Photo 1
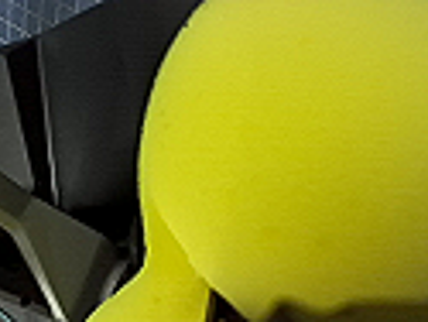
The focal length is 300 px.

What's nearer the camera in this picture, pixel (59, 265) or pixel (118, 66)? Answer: pixel (59, 265)
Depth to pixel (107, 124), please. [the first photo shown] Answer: 34.4cm
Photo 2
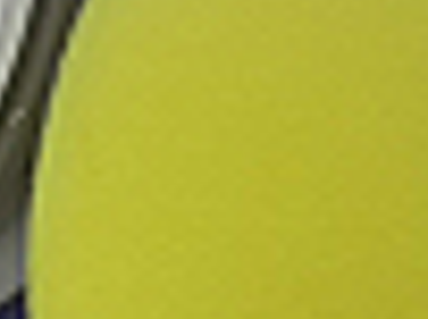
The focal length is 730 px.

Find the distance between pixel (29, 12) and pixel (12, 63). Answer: 1.4cm
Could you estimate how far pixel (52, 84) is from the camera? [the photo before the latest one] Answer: 38.0cm
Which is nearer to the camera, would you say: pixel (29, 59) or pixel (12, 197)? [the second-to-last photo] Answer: pixel (12, 197)
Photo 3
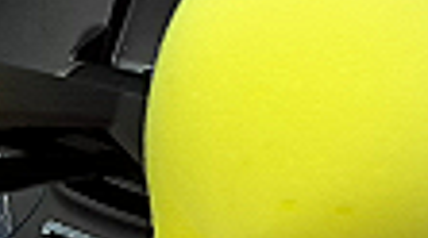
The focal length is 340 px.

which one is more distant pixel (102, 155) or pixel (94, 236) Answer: pixel (94, 236)
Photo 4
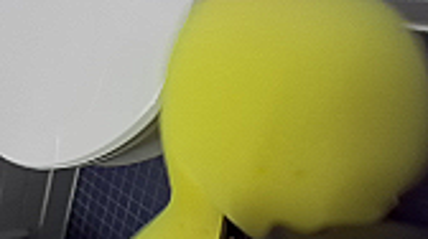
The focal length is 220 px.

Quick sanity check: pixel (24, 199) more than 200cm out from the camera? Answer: no
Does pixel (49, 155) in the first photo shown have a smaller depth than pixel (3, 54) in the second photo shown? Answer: no
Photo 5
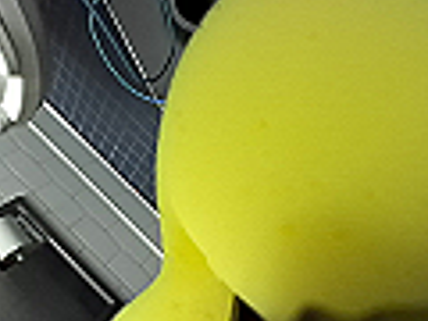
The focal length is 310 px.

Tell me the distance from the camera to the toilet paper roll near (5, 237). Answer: 80.5cm
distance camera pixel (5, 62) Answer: 47.2cm
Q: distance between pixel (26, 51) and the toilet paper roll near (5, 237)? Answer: 55.1cm
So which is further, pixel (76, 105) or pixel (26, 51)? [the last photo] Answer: pixel (76, 105)
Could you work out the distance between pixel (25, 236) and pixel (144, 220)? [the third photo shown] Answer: 18.8cm
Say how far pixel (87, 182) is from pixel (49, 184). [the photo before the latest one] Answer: 13.5cm
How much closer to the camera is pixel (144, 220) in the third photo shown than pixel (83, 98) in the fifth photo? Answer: 57.4cm
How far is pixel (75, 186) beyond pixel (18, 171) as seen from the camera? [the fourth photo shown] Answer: 18.8cm
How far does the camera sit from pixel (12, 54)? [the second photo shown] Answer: 19.8cm
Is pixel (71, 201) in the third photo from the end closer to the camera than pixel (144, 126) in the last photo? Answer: yes
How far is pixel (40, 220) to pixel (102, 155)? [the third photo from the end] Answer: 25.2cm
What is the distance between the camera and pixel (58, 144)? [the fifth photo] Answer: 104.6cm
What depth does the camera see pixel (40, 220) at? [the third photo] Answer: 44.6cm
